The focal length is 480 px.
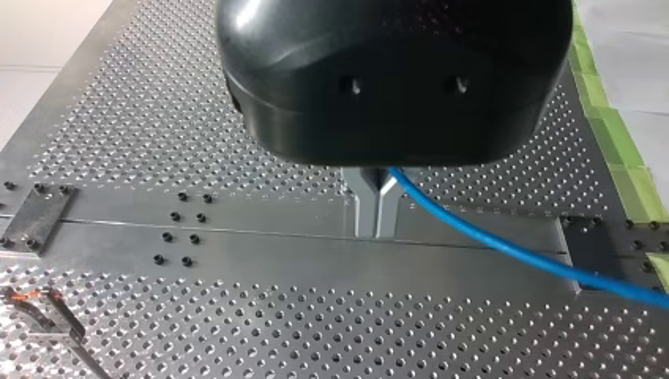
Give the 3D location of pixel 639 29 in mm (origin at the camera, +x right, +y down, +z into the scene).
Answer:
(539, -315, 861)

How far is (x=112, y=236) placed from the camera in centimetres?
53.9

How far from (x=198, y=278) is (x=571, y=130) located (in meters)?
0.53

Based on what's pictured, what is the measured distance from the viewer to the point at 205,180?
59.7 centimetres

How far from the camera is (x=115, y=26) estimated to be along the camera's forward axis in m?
0.82

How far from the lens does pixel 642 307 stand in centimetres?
49.5

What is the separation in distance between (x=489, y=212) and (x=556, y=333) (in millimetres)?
157

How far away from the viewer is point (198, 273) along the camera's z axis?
51.0 centimetres

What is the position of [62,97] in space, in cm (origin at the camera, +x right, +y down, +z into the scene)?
(-40.1, -15.5, 69.6)

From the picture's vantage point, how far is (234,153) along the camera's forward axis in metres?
0.63

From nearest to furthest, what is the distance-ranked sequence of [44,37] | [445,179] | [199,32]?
[445,179], [199,32], [44,37]

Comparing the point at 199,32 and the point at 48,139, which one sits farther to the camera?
the point at 199,32

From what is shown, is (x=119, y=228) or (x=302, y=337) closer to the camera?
(x=302, y=337)

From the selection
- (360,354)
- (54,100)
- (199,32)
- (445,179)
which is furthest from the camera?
(199,32)

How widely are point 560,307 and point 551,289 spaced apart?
20 mm

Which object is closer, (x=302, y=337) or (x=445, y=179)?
(x=302, y=337)

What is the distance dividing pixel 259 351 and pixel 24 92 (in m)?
1.80

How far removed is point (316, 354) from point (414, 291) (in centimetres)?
12.1

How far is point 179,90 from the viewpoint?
27.99 inches

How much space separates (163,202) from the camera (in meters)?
0.57

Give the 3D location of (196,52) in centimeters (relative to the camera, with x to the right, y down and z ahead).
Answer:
(-23.1, -24.4, 77.4)

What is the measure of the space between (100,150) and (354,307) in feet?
1.30

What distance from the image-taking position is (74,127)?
655mm
